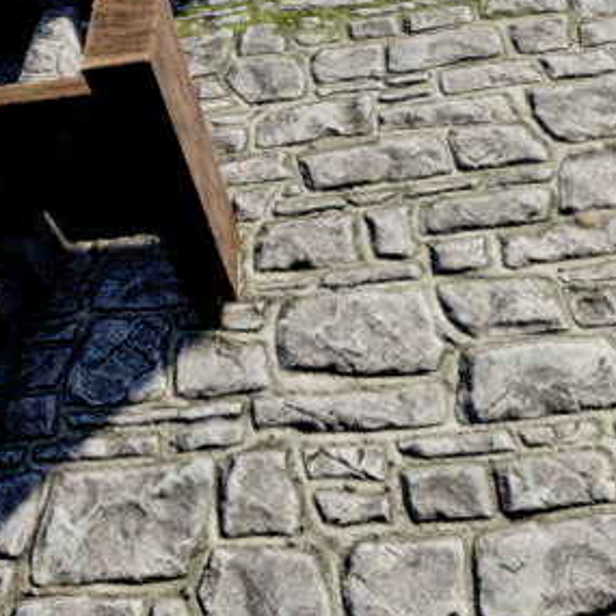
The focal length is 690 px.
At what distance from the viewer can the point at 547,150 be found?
443 centimetres

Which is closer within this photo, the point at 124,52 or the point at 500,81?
the point at 124,52

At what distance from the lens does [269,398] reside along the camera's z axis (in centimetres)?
375

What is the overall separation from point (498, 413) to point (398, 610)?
3.40 ft

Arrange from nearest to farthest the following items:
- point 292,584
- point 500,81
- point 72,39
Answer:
point 292,584 < point 500,81 < point 72,39

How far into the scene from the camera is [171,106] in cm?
284

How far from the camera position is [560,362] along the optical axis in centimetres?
369

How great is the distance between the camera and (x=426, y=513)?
3.38 metres

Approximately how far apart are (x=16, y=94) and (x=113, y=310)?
139cm

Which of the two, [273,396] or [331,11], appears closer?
[273,396]

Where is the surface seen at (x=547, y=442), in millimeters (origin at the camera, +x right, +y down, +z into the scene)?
(1152, 626, 3494)

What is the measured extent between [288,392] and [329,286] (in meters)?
0.69

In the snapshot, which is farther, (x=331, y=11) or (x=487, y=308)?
(x=331, y=11)

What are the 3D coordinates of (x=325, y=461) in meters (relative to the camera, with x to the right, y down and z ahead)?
(0.08, 0.74, 3.55)

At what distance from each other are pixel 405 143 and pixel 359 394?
1821 millimetres

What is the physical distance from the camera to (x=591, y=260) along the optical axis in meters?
3.98

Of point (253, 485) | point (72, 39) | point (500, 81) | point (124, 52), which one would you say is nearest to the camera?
point (124, 52)

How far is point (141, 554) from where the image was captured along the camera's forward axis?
3.42 meters

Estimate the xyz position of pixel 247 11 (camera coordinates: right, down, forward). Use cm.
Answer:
(-51, -250, 554)

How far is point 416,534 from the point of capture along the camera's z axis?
11.0 feet

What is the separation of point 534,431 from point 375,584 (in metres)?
1.06

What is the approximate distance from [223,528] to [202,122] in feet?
6.54

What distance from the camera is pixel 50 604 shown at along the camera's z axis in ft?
11.0
